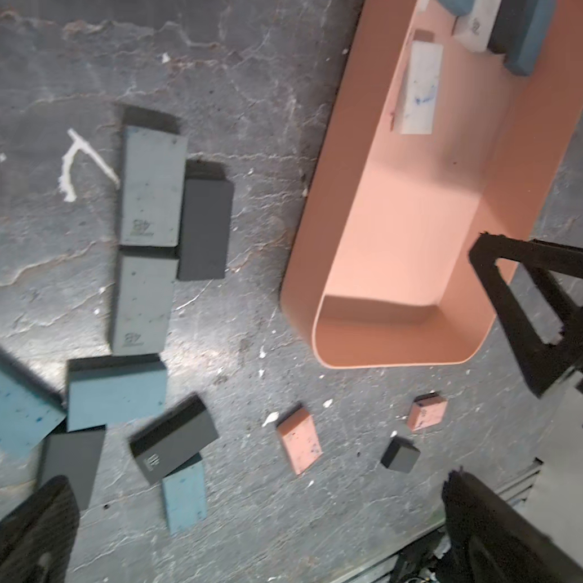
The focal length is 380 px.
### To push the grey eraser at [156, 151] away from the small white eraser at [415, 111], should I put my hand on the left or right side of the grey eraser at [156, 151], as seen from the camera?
right

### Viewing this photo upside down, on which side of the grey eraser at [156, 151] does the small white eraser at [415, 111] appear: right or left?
left

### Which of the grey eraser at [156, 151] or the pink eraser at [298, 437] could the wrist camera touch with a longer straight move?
the pink eraser

